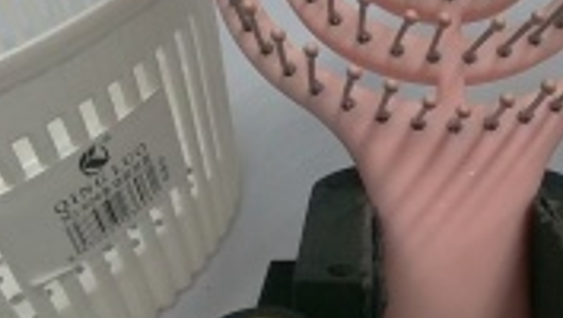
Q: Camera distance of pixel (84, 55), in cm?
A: 15.4 cm
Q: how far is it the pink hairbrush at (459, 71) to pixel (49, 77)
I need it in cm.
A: 9.6 cm
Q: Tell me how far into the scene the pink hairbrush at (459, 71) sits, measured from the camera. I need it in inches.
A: 3.2 in
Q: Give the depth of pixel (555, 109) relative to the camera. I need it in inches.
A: 3.3 in
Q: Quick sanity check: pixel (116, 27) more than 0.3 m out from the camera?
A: nope
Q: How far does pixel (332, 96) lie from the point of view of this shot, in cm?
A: 8.6 cm
